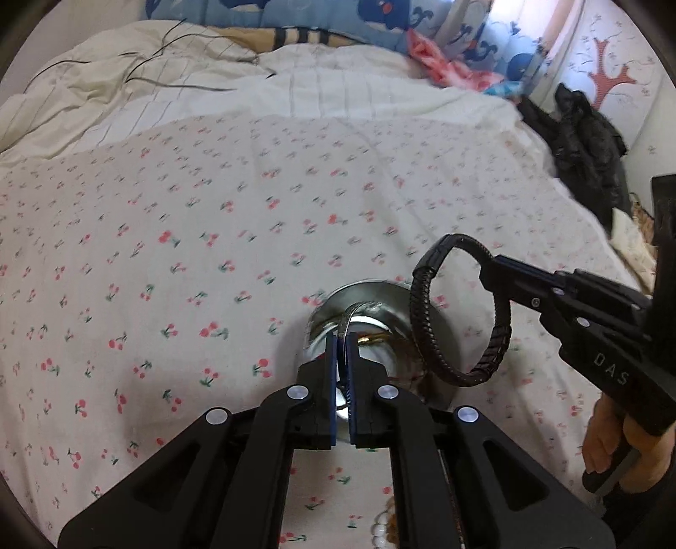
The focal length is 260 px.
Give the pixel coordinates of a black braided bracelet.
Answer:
(422, 321)

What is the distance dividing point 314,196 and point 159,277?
17.1 cm

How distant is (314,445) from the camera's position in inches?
2.56

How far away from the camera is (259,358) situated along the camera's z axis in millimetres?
161

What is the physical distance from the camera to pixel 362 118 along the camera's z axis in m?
0.430

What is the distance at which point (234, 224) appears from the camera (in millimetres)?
218

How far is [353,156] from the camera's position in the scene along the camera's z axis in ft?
1.025

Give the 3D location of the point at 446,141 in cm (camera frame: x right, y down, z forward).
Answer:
(20.3, -24.7, 40.4)

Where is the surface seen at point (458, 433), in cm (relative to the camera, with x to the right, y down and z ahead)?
(3.4, 4.4, 5.7)

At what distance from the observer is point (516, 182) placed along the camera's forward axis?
411 mm

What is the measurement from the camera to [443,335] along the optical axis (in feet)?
0.525

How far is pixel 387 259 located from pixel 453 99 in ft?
1.990

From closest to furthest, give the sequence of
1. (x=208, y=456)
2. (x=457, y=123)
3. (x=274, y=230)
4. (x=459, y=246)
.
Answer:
(x=208, y=456), (x=459, y=246), (x=274, y=230), (x=457, y=123)

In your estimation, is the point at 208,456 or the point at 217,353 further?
the point at 217,353

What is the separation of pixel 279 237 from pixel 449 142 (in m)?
0.382

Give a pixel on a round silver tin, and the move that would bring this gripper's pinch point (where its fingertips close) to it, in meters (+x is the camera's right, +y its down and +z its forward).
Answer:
(372, 299), offset (0.024, -0.019, 0.041)

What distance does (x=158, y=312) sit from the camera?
0.495ft

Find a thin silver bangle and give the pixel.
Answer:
(347, 320)

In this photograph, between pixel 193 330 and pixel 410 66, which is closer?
pixel 193 330

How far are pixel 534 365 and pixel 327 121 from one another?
440 millimetres
